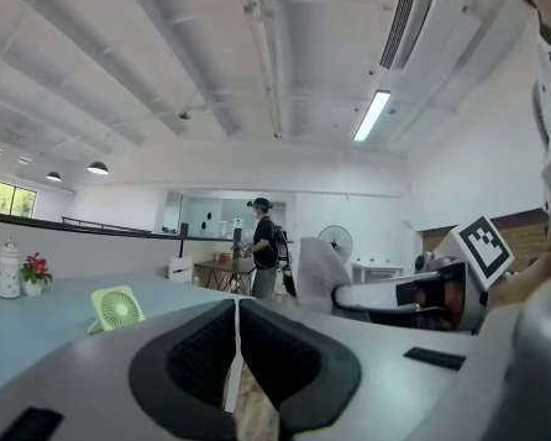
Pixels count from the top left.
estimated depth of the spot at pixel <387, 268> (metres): 3.34
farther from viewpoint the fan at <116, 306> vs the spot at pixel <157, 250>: spot at pixel <157, 250>
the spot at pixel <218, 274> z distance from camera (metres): 2.02
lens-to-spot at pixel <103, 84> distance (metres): 2.02
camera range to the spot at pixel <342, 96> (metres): 2.78
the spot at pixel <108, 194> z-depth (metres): 4.07
